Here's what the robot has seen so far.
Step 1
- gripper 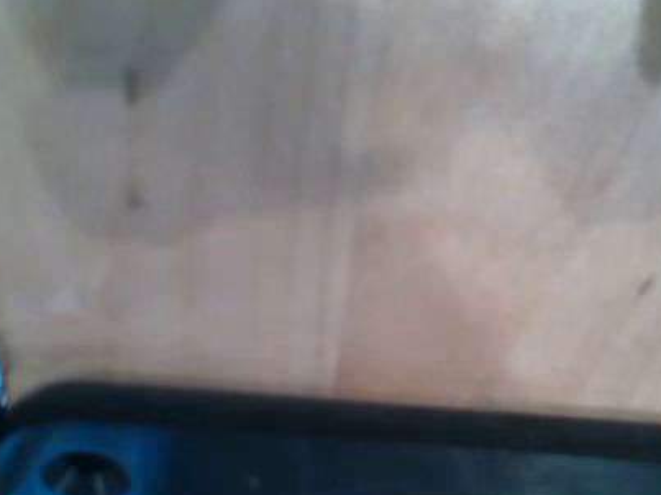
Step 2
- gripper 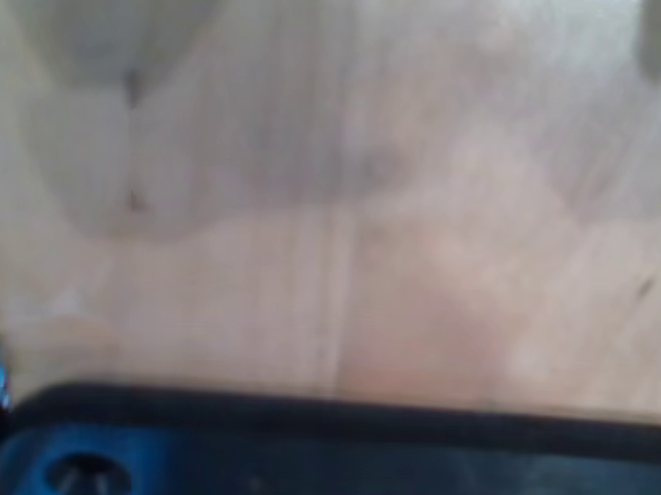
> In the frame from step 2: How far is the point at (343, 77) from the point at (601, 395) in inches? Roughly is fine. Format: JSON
{"value_in": 2}
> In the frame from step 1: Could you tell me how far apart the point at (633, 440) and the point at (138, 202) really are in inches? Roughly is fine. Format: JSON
{"value_in": 3}
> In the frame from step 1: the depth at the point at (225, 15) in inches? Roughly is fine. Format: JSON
{"value_in": 4}
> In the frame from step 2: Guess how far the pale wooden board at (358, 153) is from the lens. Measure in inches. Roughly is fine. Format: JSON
{"value_in": 4}
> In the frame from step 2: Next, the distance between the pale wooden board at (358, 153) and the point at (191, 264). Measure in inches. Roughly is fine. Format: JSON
{"value_in": 1}
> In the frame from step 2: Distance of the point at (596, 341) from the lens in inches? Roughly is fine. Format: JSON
{"value_in": 5}
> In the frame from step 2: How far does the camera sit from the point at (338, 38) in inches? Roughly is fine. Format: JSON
{"value_in": 4}
